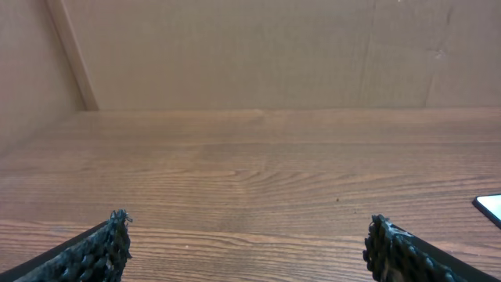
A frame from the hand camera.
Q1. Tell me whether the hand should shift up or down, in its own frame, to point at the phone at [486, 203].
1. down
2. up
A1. 1

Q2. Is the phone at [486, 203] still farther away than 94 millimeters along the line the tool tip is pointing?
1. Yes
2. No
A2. 1

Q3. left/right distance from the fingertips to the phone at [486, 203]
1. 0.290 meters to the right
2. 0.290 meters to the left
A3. 1

